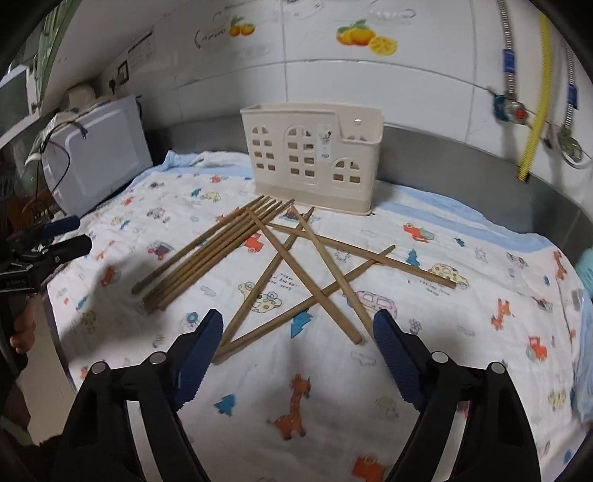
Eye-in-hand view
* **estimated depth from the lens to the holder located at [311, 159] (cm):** 28.1
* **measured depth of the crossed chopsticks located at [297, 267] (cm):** 24.0
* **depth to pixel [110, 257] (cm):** 27.4
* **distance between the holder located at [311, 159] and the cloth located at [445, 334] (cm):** 25.5
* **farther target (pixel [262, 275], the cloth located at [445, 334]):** pixel [262, 275]
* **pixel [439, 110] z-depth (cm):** 26.0
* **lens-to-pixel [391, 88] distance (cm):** 27.5
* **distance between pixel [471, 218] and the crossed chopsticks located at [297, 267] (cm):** 31.1
